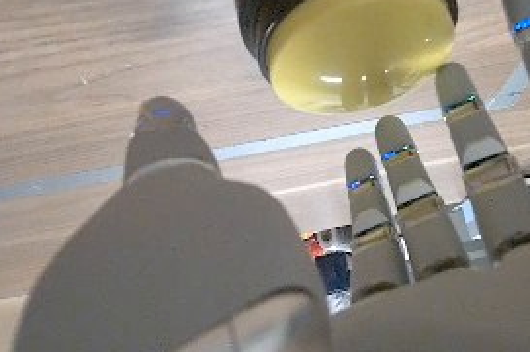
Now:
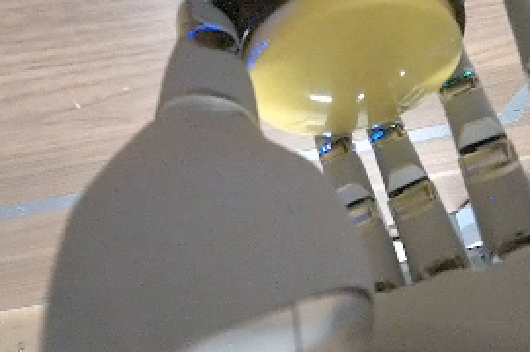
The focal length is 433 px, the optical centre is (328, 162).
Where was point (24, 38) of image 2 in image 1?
[34, 13]
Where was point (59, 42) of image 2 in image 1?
[65, 17]
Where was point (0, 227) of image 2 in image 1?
[18, 206]
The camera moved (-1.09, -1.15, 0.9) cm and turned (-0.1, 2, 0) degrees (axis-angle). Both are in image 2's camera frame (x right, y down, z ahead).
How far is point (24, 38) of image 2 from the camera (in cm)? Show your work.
Same point in image 1: (34, 13)
Lens distortion: small, but non-square pixels can throw off triangulation
Depth by eye ≈ 14.0 cm
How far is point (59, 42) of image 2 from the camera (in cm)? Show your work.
Same point in image 1: (65, 17)
Lens distortion: small, but non-square pixels can throw off triangulation
Depth by eye ≈ 14.5 cm
